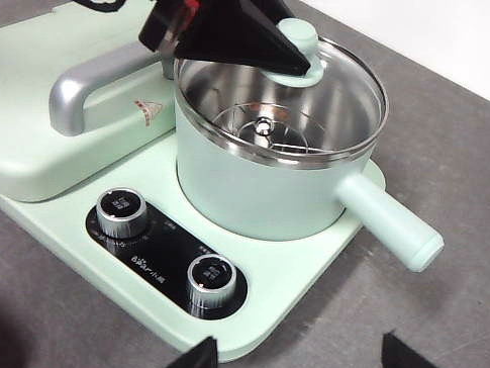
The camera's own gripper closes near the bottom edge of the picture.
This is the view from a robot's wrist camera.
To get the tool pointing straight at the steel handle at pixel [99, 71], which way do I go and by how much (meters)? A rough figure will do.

It needs 0.14 metres left and 0.07 metres up.

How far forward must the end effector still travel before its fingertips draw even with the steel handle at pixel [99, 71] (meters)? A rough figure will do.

Approx. 0.25 metres.

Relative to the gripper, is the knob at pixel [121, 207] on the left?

Yes.

